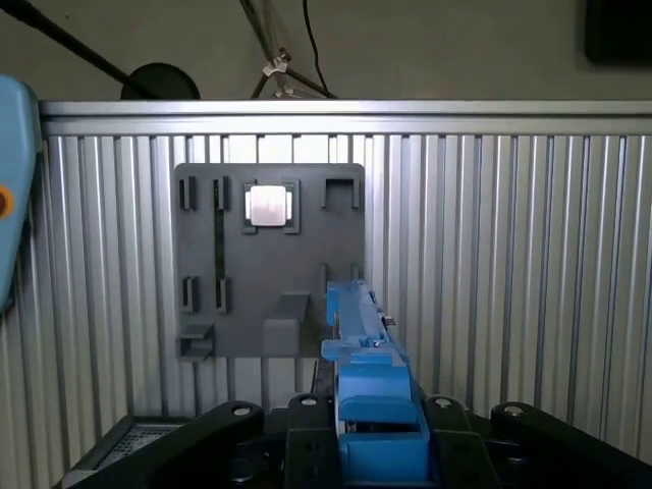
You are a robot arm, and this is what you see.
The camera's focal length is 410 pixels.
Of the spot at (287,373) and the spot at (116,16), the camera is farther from the spot at (116,16).
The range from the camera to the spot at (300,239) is 43.6 cm.
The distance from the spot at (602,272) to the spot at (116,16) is 141.8 cm.
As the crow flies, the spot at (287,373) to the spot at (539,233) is 32.1 cm.
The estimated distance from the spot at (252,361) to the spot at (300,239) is 14.8 cm.
